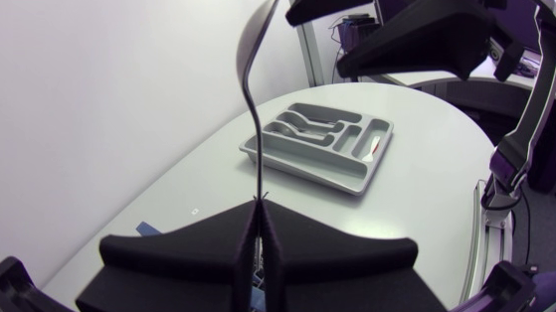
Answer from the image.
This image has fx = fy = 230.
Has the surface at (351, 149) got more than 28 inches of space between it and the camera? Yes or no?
no

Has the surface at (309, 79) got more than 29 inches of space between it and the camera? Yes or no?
yes

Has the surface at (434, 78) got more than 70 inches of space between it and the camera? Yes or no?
no

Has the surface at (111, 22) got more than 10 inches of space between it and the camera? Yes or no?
yes

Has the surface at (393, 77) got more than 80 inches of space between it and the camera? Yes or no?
no

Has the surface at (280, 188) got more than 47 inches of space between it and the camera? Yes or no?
no

